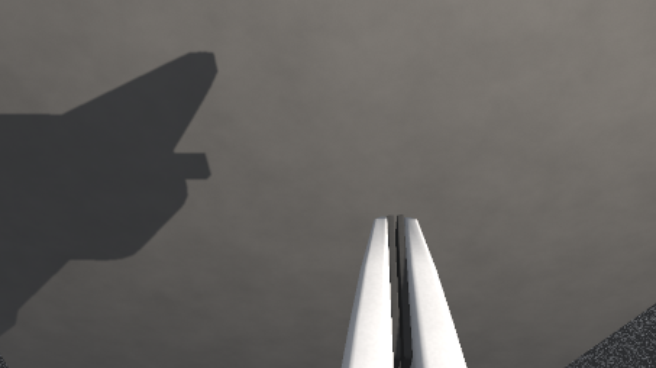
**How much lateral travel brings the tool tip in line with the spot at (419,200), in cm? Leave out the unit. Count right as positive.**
5.1

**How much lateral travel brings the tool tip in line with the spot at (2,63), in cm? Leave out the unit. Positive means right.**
-28.1

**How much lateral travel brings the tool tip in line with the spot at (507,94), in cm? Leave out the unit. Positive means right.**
10.6

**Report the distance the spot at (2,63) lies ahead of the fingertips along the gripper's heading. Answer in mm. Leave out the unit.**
247

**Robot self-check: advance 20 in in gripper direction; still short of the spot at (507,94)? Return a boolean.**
false

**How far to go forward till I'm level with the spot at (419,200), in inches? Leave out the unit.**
9.8

